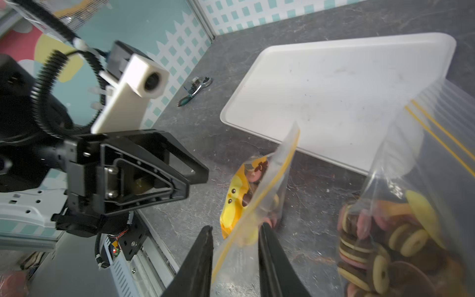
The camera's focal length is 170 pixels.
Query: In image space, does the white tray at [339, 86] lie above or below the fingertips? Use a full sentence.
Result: In the frame, the white tray at [339, 86] is above the fingertips.
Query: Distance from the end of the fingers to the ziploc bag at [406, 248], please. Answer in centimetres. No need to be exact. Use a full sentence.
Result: The distance separating the ziploc bag at [406, 248] from the fingertips is 18 cm.
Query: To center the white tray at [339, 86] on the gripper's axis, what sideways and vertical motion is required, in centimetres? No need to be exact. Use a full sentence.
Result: The in-plane displacement from the gripper axis to the white tray at [339, 86] amounts to 21 cm right and 4 cm up.
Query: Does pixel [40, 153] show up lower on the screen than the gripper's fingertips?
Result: No.
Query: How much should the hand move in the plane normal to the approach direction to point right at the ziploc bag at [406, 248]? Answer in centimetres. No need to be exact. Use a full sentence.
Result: To center the ziploc bag at [406, 248] on the tool axis, the gripper moves 16 cm right and 6 cm down.
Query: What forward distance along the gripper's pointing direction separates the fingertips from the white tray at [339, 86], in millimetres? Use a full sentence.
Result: The axial distance from the jaws to the white tray at [339, 86] is 286 mm.
